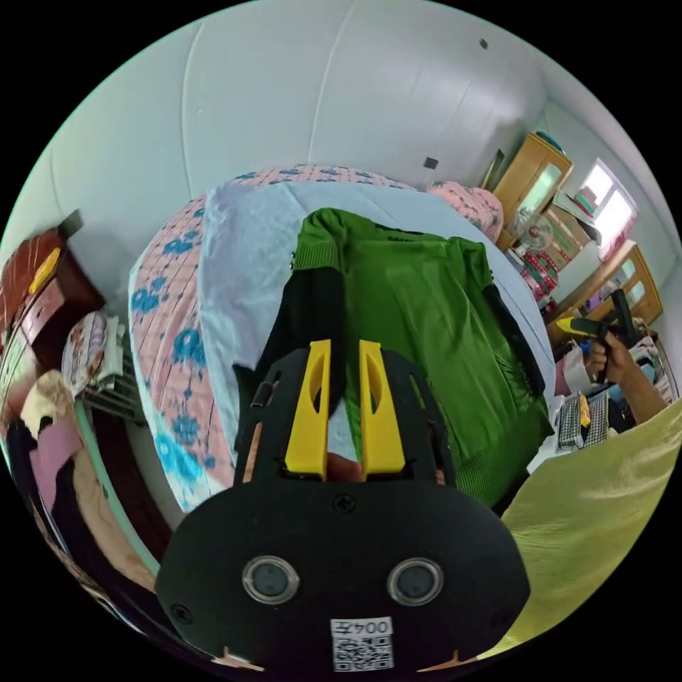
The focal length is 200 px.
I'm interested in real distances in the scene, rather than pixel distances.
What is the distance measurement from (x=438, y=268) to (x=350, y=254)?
21.5cm

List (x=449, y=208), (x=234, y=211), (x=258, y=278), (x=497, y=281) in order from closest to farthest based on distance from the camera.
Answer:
(x=258, y=278) → (x=234, y=211) → (x=497, y=281) → (x=449, y=208)

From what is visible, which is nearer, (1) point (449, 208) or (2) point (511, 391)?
(2) point (511, 391)

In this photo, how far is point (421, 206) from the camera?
626 mm

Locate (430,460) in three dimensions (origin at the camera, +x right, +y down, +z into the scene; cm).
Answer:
(3.1, 4.0, 6.0)

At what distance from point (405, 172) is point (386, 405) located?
1.508 meters

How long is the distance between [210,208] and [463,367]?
0.643 m

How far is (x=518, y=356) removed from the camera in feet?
1.139

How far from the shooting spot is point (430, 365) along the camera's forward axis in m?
0.289

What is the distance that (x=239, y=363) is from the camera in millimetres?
226

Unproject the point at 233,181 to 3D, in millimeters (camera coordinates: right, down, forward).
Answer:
(-377, -566, 488)

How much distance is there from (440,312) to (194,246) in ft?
1.691

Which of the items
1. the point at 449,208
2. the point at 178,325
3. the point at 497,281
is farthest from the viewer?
the point at 449,208

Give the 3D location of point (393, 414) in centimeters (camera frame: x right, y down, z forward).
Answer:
(2.0, 2.8, 7.7)

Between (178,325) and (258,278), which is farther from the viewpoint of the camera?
(258,278)

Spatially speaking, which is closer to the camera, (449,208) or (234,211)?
(234,211)

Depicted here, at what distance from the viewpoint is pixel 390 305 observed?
327 mm

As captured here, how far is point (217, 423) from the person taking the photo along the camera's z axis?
0.659 feet

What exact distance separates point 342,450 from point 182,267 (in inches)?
16.19

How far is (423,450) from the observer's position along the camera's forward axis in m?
0.064

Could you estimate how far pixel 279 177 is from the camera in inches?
21.19

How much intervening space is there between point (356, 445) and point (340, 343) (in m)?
0.132

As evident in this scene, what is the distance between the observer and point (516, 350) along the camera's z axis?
0.352 metres
